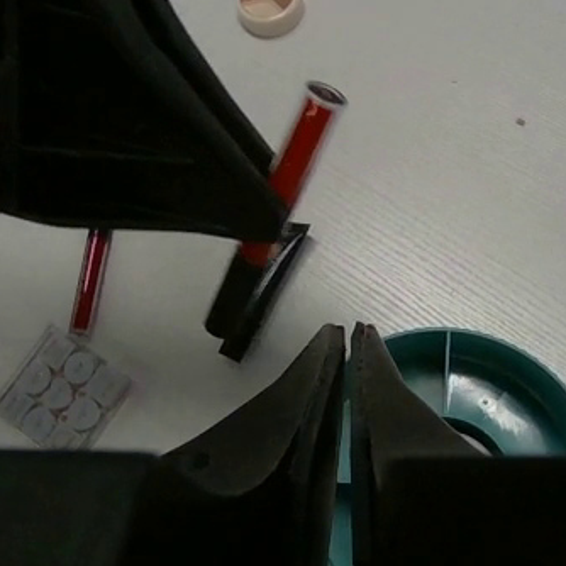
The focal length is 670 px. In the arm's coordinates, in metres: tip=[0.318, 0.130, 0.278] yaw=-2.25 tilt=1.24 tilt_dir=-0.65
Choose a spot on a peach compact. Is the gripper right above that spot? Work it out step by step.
Peach compact: at (270, 2)
Spot straight below the gripper: (405, 447)
Gap right in the image ≈ -0.094 m
Gap up in the image ≈ 0.316 m
Image right, in the arm's axes = (cos(yaw), sin(yaw)) = (cos(-2.25), sin(-2.25)) = (-0.628, -0.778)
Image up, in the arm's axes = (-sin(yaw), cos(yaw)) = (0.778, -0.628)
Move = gap right × image right + gap up × image up = -0.094 × (-0.628, -0.778) + 0.316 × (0.778, -0.628) = (0.305, -0.125) m
New position = tip + move = (0.318, 0.130) + (0.305, -0.125) = (0.623, 0.005) m
Length of the move = √(0.305² + (-0.125)²) = 0.330 m
Lined up (within 0.02 m)? 0.330 ≥ 0.02, so no
